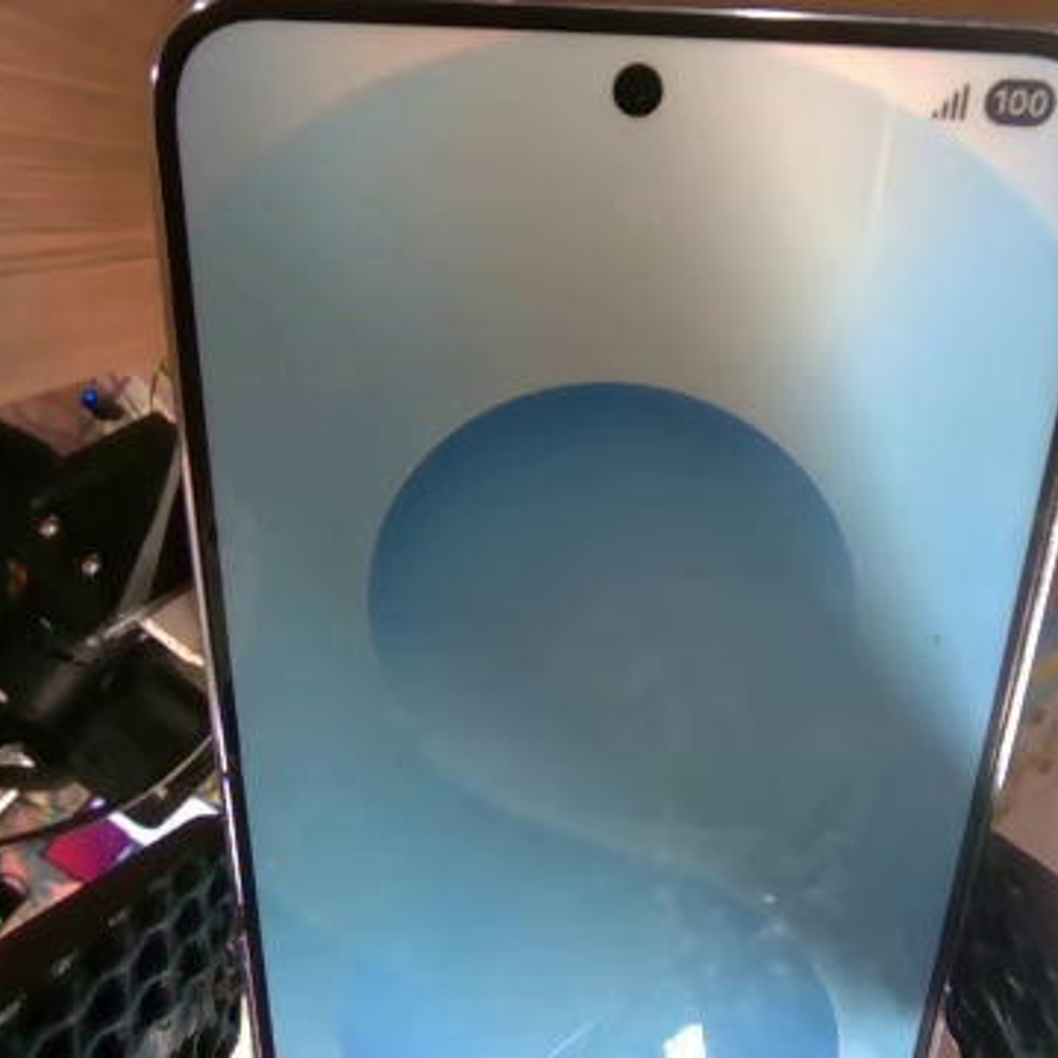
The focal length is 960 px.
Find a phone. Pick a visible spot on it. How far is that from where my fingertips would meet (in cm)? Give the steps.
Where the fingertips would meet: at (606, 869), depth ≈ 9.5 cm
Phone: at (645, 274), depth ≈ 6.9 cm
Ahead = object depth - fingertip depth = 6.9 - 9.5 = -2.6 cm
Right of the fingertips ≈ 0.3 cm
Down from the fingertips ≈ -5.2 cm
Straight-line distance = sqrt(ahead^2 + right^2 + down^2) = sqrt((-2.6)^2 + 0.3^2 + (-5.2)^2) = 5.8 cm
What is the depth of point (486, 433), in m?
0.074
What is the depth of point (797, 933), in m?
0.089
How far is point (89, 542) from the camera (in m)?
0.347
